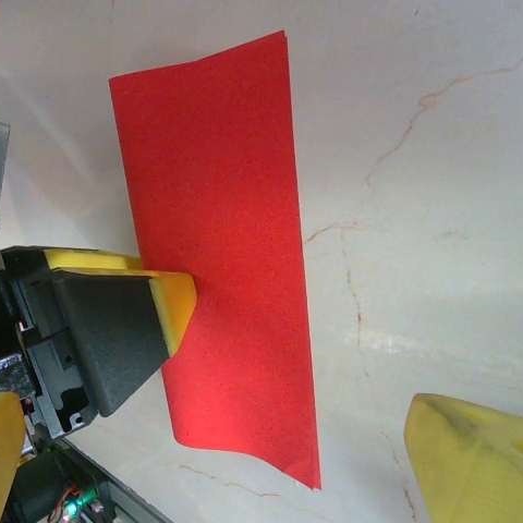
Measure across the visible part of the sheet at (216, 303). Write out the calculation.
True span ≈ 20.4 cm
Edges: (198, 60), (228, 450)
Apparent span = √((228 − 198)² + (450 − 60)²) = 391 px
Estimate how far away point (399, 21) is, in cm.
12.0
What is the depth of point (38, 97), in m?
0.298
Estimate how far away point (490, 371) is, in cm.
12.9
